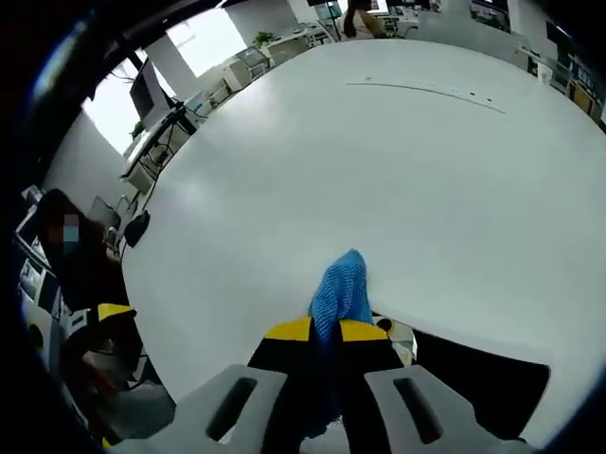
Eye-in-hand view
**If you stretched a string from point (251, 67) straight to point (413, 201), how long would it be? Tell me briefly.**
Around 3115 millimetres.

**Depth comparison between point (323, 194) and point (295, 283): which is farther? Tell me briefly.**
Point (323, 194).

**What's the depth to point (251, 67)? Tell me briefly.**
About 2037 millimetres from the camera.

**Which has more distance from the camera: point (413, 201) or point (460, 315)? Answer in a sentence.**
Point (413, 201) is the more distant one.

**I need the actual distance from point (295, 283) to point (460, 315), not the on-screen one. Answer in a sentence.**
I'd say 133 millimetres.

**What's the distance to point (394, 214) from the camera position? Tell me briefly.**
Approximately 161 millimetres.

